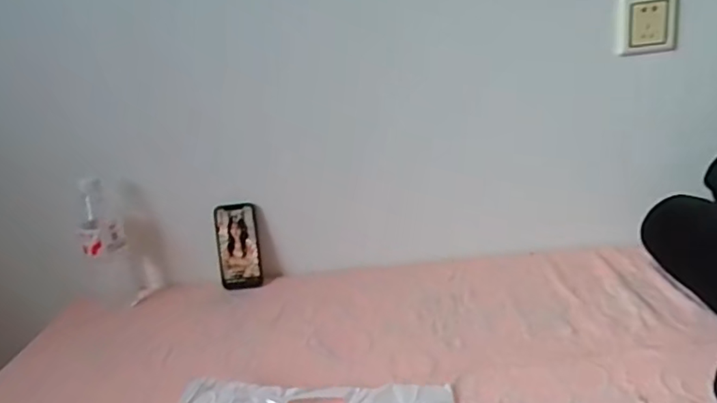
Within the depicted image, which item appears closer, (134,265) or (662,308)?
(662,308)

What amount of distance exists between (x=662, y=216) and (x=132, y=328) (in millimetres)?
822

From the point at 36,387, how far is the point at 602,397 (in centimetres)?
69.3

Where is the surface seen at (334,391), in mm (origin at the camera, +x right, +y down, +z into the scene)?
(-27, 219, 617)

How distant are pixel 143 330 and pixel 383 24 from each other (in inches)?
25.41

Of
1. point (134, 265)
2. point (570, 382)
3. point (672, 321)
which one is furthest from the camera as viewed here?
point (134, 265)

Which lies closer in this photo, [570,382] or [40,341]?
[570,382]

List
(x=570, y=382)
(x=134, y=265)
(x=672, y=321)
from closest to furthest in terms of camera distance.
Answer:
(x=570, y=382) → (x=672, y=321) → (x=134, y=265)

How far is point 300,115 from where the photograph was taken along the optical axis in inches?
37.63

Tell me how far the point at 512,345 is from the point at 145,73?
2.334 ft

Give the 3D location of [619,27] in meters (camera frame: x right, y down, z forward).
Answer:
(0.402, -0.268, 0.826)

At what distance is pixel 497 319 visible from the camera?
29.53 inches

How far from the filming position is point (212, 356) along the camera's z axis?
743mm

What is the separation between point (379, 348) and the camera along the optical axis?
70.1 cm

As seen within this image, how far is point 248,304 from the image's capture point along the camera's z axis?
0.863 m

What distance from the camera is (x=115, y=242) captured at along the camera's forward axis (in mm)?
863

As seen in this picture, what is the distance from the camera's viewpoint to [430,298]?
81.3cm

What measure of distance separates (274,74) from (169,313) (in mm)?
433

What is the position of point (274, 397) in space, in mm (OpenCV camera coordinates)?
(-94, 221, 602)

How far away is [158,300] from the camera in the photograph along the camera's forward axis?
0.902 metres

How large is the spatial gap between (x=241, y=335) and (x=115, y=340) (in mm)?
192

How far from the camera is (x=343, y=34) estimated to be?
0.926 metres
